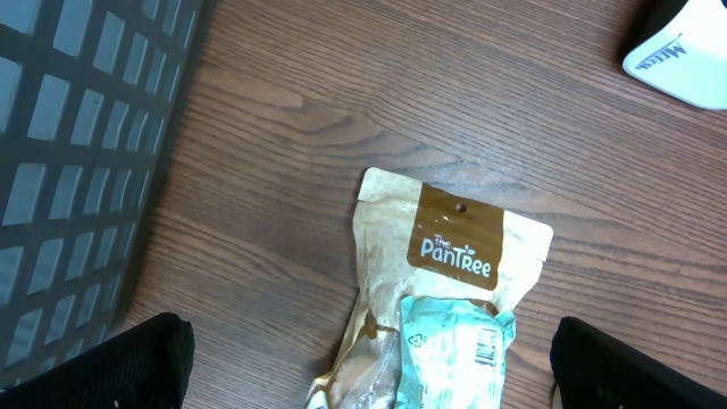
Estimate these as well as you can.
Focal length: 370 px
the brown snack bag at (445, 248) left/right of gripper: right
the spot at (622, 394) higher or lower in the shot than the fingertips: lower
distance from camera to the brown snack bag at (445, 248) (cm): 25.9
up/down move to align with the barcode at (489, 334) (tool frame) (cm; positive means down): 10.8
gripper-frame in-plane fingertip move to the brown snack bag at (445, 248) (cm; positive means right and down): 5.7, 6.9
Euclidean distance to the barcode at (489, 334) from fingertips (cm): 17.2
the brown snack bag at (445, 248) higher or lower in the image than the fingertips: higher
